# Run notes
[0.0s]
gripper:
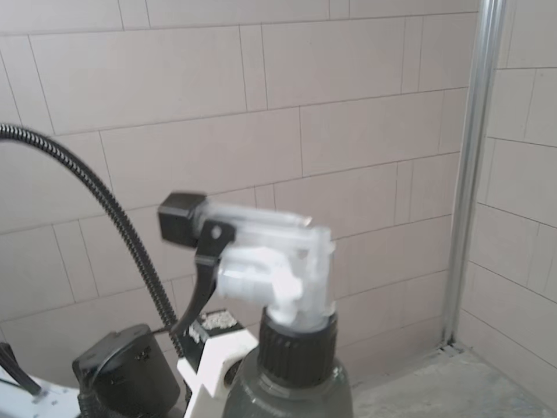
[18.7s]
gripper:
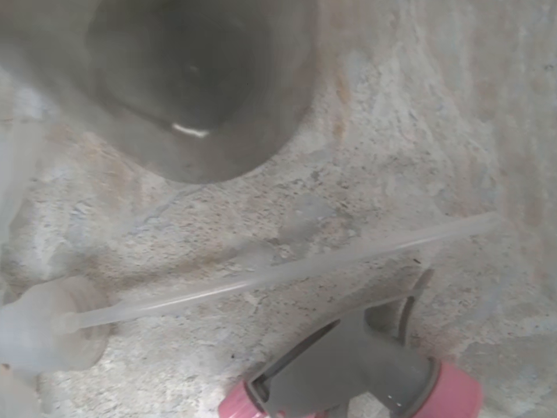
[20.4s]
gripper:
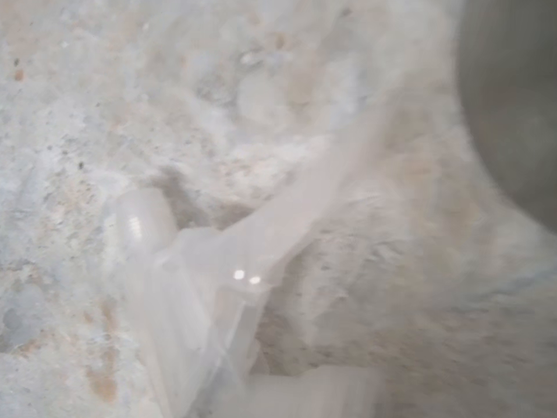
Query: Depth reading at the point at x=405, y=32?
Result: 9.8 centimetres
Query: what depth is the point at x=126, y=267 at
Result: 11.6 centimetres
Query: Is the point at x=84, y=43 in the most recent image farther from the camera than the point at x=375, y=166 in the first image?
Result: no
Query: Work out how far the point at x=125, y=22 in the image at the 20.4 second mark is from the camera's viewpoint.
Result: 11.9 centimetres
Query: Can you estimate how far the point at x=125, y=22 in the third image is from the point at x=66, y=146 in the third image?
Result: 3.9 centimetres
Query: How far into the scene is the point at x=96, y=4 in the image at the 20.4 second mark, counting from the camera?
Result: 12.1 centimetres
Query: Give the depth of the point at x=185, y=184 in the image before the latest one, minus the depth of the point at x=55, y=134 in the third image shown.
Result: 2.9 centimetres
